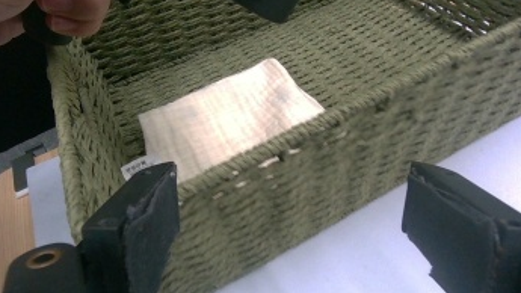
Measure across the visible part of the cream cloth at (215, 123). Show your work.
Real size ≈ 13.8 cm
Opposite edges: (149, 153), (299, 87)
Size in the image = sqrt((299 - 149)^2 + (153 - 87)^2) = 164 px
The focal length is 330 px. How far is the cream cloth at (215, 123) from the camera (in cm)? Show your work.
Distance = focal length * real size / size in the image = 330 * 13.8 / 164 = 27.8 cm
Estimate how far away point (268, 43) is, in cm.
37.7
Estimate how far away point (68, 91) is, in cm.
17.9
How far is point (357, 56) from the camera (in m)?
0.35
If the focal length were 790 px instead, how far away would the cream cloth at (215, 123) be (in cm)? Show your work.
Distance = focal length * real size / size in the image = 790 * 13.8 / 164 = 66.5 cm
